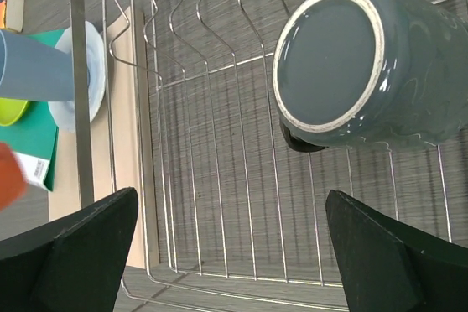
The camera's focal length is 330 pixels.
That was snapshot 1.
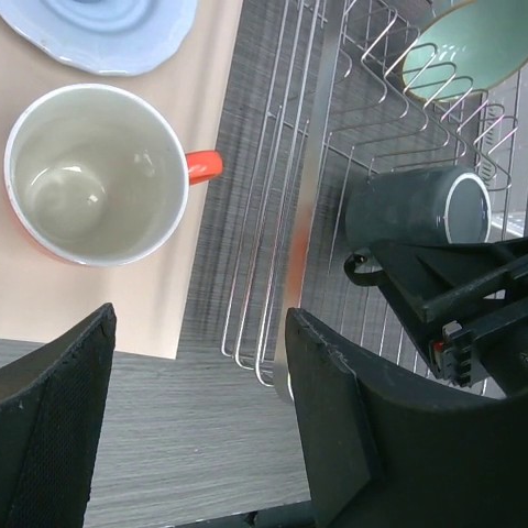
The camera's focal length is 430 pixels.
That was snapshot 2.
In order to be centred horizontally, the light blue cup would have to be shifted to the left.
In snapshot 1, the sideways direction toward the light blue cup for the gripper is left.
